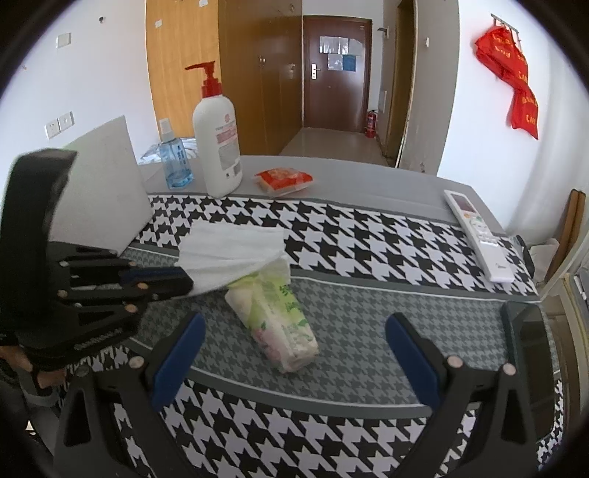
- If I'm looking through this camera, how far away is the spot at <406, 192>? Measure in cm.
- ~32.2 cm.
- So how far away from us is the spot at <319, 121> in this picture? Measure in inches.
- ~127.1 in.
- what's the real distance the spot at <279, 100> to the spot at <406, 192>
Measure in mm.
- ~2330 mm.
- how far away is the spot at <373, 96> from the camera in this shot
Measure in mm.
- ~2739 mm.
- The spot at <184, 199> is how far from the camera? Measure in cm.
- ~31.7 cm.
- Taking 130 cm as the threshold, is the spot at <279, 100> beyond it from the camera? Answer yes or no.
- Yes.
